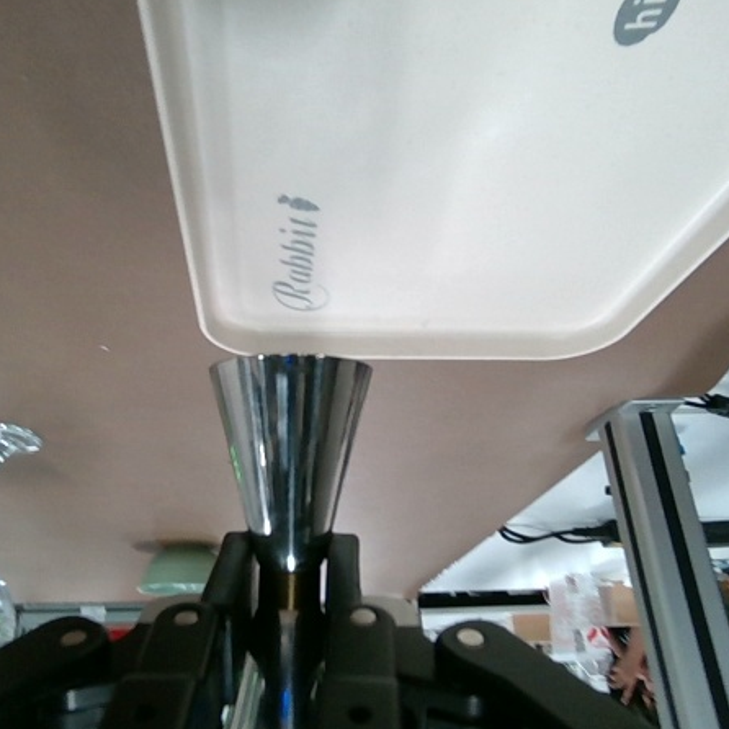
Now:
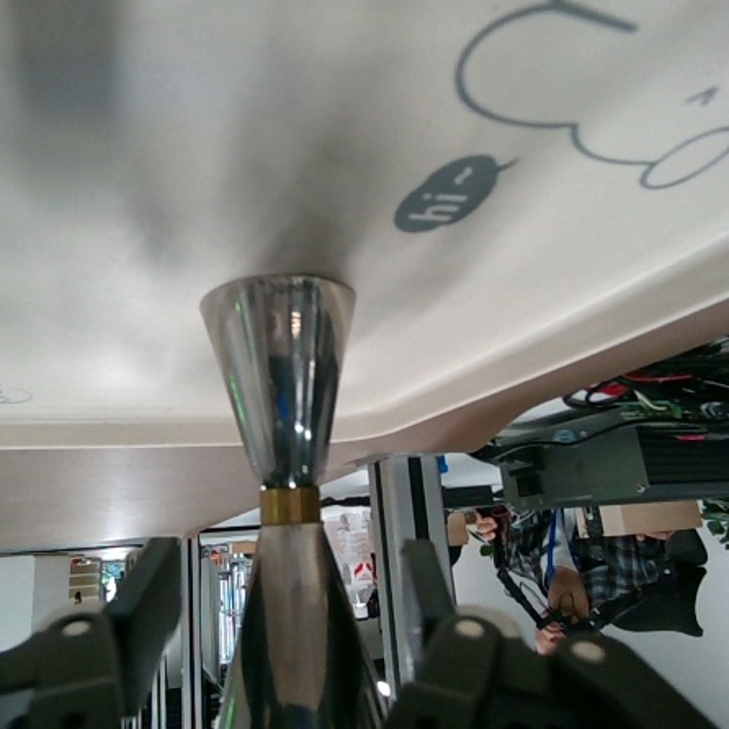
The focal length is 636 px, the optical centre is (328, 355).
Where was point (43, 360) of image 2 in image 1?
[348, 242]
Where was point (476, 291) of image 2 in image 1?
[685, 117]
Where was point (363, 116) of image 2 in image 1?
out of view
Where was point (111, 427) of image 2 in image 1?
[380, 343]
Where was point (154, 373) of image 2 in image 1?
[423, 259]
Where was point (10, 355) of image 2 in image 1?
[328, 236]
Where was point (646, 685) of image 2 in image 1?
on the gripper
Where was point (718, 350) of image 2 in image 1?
out of view
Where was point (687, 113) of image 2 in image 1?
out of view
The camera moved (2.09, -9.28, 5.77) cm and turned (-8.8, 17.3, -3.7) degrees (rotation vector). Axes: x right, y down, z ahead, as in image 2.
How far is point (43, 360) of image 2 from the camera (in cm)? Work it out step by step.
In image 1: (348, 242)
Lens distortion: small
Without the rotation = (348, 242) rotated by (8.8, -17.3, 3.7) degrees = (159, 126)
Parallax in y = 126 - 360 = -234 px
Pixels from centre = 126 - 355 = -229 px
Depth = (focal length * move down - pixels from centre * move ahead) / parallax = (636 * (-9.28) - (-229) * 5.77) / (-234) = (-5902.08 - (-1321.33)) / (-234) = -4580.75 / (-234) = 19.6 cm
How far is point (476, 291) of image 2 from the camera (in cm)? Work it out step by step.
In image 1: (685, 117)
Lens distortion: small
Without the rotation = (685, 117) rotated by (8.8, -17.3, 3.7) degrees = (494, 51)
Parallax in y = 51 - 291 = -240 px
Pixels from centre = 51 - 355 = -304 px
Depth = (focal length * move down - pixels from centre * move ahead) / parallax = (636 * (-9.28) - (-304) * 5.77) / (-240) = (-5902.08 - (-1754.08)) / (-240) = -4148 / (-240) = 17.3 cm
